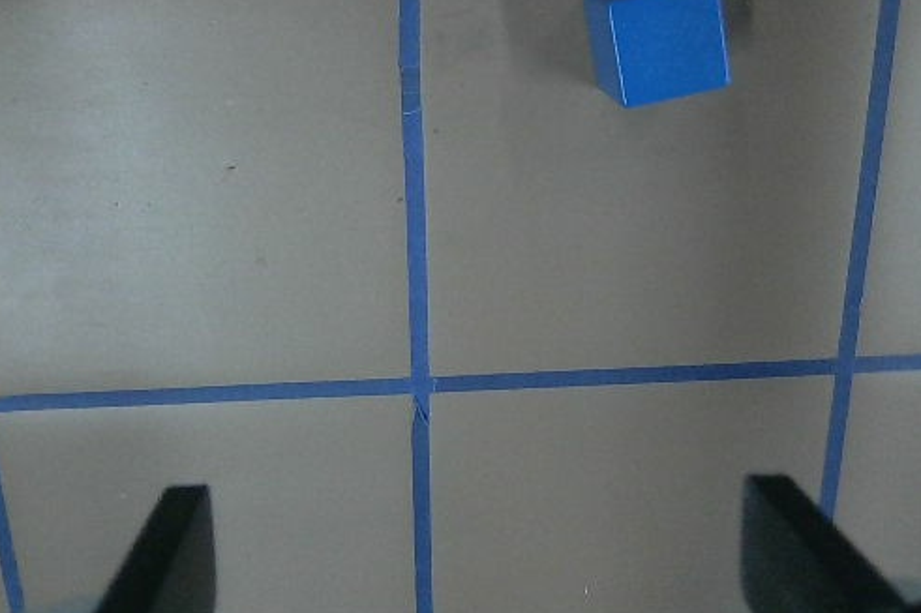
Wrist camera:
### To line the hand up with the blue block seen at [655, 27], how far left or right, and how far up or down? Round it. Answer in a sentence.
Adjust 4 in to the right and 4 in up.

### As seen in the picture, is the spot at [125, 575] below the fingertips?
Yes.

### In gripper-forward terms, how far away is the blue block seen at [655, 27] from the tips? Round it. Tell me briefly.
Around 9 in forward.

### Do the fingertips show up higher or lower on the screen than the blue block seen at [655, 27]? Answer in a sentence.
In the image, the fingertips appear lower than the blue block seen at [655, 27].

